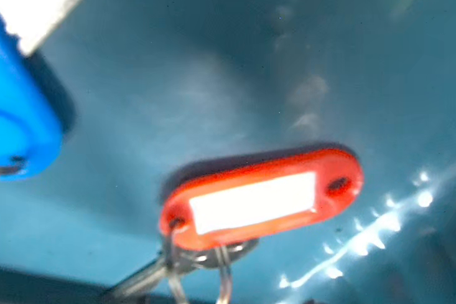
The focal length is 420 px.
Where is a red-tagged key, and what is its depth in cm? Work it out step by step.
Position in the image: (265, 198)
Endpoints: (160, 223), (363, 175)
Span in the image = √((363 - 160)² + (223 - 175)²) = 209 px
Physical span ≈ 4.9 cm
Depth = focal length · physical span / span in the image = 420 · 4.9 / 209 = 9.8 cm
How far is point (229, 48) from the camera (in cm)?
7.4
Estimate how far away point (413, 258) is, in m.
0.113
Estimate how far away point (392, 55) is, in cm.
8.1
